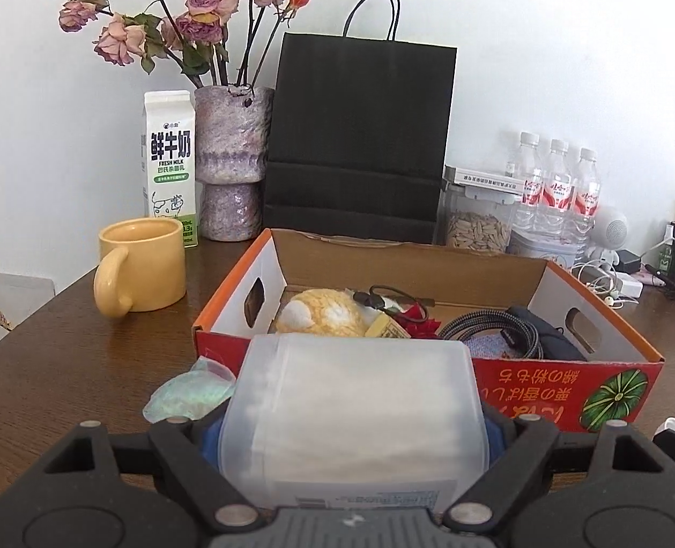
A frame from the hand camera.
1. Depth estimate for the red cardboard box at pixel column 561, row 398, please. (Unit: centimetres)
22.5
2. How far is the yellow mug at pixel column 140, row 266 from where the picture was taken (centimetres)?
35.6
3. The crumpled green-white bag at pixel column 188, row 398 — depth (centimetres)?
18.6
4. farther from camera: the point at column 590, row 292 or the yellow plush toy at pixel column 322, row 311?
point at column 590, row 292
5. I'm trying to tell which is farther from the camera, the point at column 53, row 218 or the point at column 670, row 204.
point at column 53, row 218
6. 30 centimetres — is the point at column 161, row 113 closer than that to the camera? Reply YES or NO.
NO
